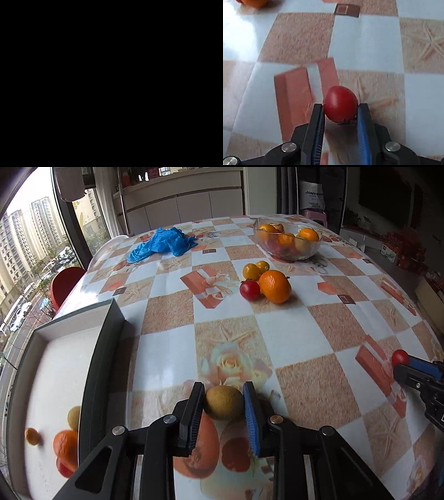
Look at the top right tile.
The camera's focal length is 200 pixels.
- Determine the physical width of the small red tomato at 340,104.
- The small red tomato at 340,104 has a width of 2.1 cm.
